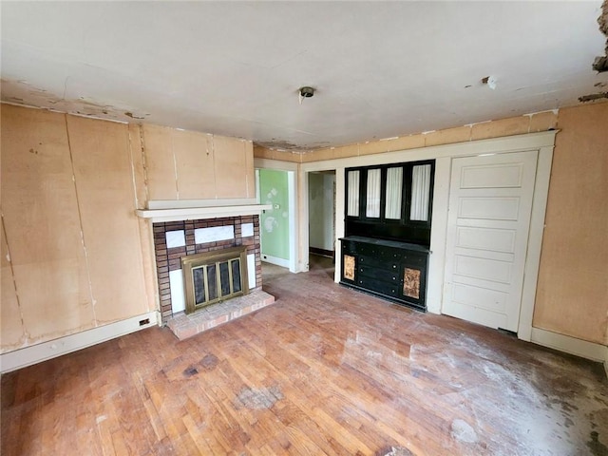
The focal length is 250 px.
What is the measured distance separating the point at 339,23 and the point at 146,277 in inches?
132

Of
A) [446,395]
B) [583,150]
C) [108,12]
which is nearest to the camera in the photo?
[108,12]

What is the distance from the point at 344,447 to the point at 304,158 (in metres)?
4.51

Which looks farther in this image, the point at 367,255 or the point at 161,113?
the point at 367,255

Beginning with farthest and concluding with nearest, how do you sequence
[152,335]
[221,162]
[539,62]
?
[221,162] → [152,335] → [539,62]

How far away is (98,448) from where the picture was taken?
1669mm

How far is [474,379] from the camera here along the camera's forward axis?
2.26 m

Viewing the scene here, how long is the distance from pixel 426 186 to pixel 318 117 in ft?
6.34

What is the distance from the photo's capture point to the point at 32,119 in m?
2.39

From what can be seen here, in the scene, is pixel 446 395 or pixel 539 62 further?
pixel 446 395

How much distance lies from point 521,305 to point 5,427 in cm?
483

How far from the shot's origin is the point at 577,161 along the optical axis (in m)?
2.50

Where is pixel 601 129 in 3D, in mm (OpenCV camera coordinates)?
(2828, -934, 2375)

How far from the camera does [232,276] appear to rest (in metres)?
3.80

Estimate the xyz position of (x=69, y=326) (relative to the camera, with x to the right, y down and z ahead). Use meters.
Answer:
(-2.52, 1.06, 2.70)

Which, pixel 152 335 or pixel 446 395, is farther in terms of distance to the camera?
pixel 152 335

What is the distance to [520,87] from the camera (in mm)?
2012

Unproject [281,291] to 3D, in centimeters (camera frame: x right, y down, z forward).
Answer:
(-39, 111, 438)

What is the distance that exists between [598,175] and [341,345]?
304 centimetres

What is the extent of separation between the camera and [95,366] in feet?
8.16

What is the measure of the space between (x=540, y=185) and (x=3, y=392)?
17.9ft

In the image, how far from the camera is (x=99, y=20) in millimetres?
1202

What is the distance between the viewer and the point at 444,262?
345 centimetres
